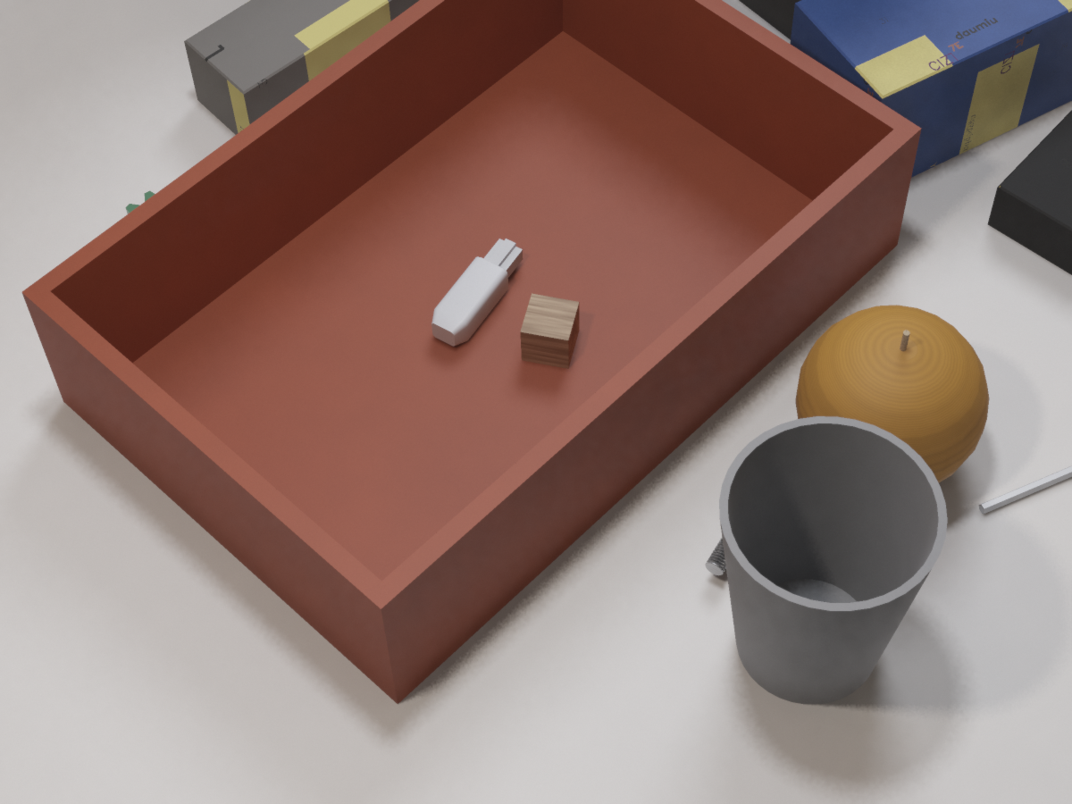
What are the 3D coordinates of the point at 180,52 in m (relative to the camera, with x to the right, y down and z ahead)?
(-0.167, -0.164, 0.943)

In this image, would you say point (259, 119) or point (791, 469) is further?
point (259, 119)

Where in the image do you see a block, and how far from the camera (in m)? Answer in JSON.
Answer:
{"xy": [549, 330], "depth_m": 0.820}

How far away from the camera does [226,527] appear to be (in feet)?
2.53

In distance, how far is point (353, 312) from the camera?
2.795ft

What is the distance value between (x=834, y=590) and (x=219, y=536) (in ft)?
0.79

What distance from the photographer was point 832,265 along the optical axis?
824 mm

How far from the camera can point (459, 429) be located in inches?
32.19

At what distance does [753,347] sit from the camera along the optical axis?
812 mm

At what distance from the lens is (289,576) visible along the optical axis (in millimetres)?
749

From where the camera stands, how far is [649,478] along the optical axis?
80.6 centimetres

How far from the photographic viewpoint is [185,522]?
0.80 meters

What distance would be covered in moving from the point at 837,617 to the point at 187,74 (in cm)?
43.6

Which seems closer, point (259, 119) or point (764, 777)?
point (764, 777)

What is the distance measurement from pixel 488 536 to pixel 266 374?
0.519 feet

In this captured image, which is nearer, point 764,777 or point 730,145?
point 764,777

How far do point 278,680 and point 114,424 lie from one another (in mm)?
124

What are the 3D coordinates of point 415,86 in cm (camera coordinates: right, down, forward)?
(-5.2, -13.8, 87.6)
